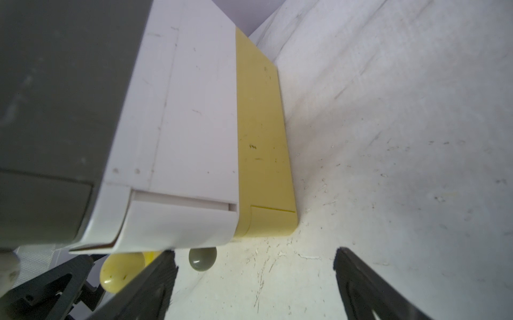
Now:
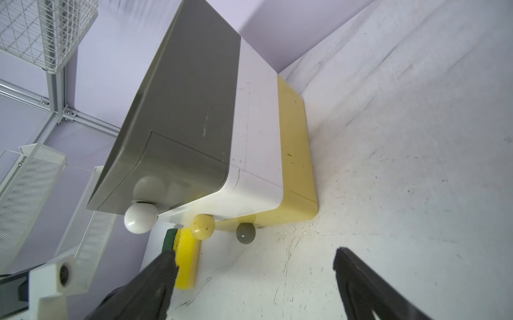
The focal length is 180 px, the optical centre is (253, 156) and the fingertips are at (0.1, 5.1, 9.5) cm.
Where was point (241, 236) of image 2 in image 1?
[195, 262]
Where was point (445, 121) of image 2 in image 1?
[496, 81]
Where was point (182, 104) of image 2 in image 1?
out of view
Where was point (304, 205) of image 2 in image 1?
[275, 221]
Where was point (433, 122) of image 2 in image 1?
[475, 83]
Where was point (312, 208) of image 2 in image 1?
[289, 222]
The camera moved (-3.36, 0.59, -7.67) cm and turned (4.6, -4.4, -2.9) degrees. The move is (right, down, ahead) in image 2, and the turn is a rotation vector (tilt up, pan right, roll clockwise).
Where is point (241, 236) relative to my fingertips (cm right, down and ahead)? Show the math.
Same point in image 1: (195, 262)
Lens distortion: small
With the camera's turn undone = (195, 262) rotated by (-4.6, 4.4, 2.9) degrees = (202, 277)
Shift in y = 277 - 236 = 41 px
Pixels from centre = 277 - 156 = 121 px
Depth = (focal length * move down - pixels from centre * move ahead) / shift = (180 * 0.59 - 121 * (-7.67)) / 41 = (106.2 - (-928.07)) / 41 = 1034.27 / 41 = 25.2 cm
Right of the camera ≈ -1.6 cm
Down from the camera ≈ 10.5 cm
From the fingertips = (right, down, depth) - fingertips = (-1.6, 10.5, 25.2) - (0.1, 5.1, 9.5) = (-1.7, 5.4, 15.7) cm
Between the fingers? no
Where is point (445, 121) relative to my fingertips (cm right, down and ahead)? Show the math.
Same point in image 1: (496, 81)
Lens distortion: small
With the camera's turn undone = (496, 81) rotated by (-4.6, 4.4, 2.9) degrees = (535, 103)
Shift in x = 535 - 445 = 90 px
Pixels from centre = 535 - 253 = 282 px
Depth = (focal length * move right - pixels from centre * move ahead) / shift = (180 * (-3.36) - 282 * (-7.67)) / 90 = (-604.8 - (-2162.94)) / 90 = 1558.14 / 90 = 17.3 cm
Right of the camera ≈ 18.5 cm
Down from the camera ≈ -3.1 cm
From the fingertips = (right, down, depth) - fingertips = (18.5, -3.1, 17.3) - (0.1, 5.1, 9.5) = (18.4, -8.2, 7.8) cm
Between the fingers? no
